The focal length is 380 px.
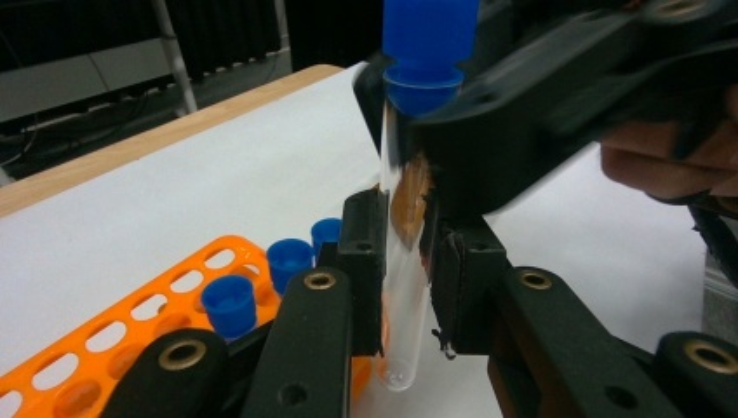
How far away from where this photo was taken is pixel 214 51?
2212 mm

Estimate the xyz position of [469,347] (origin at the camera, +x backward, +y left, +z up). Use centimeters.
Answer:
(-7.9, -2.1, -2.9)

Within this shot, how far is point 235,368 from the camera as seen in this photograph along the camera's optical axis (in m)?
0.065

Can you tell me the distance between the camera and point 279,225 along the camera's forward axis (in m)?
0.324

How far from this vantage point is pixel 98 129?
175.6cm

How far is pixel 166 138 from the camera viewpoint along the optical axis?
48.1cm

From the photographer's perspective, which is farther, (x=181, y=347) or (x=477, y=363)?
(x=477, y=363)

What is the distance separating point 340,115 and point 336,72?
0.215 metres

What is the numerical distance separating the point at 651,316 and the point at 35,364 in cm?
36.0

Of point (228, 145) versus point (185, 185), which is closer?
point (185, 185)

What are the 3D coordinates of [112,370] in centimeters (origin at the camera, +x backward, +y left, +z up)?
(-17.4, 11.9, -7.5)

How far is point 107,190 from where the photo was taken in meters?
0.360

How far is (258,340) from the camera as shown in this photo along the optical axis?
0.227 feet

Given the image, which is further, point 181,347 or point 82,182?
point 82,182

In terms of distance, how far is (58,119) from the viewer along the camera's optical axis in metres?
1.775

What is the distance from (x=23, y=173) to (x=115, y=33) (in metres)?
0.723

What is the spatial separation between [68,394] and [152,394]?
16.4cm
